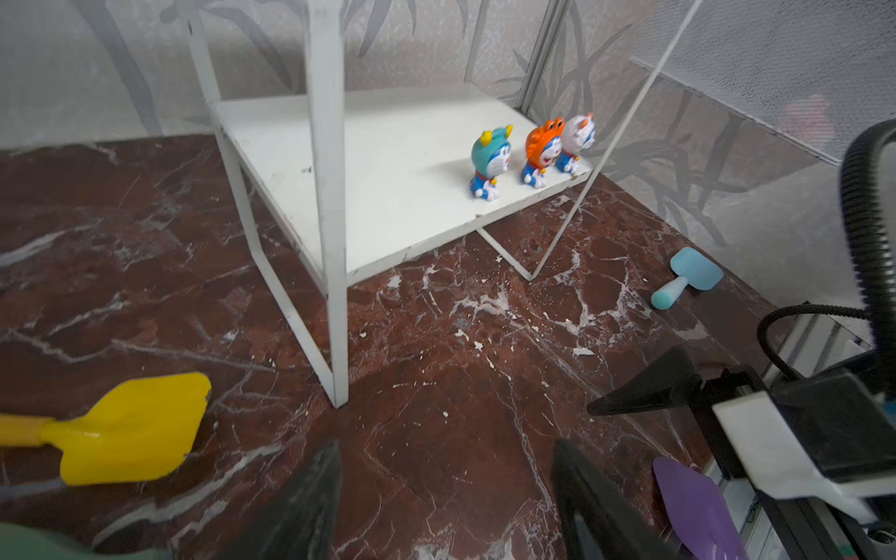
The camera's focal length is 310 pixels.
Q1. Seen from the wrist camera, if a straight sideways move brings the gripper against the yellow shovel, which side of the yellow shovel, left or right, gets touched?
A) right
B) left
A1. A

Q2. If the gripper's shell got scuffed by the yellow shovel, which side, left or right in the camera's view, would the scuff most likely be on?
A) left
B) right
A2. A

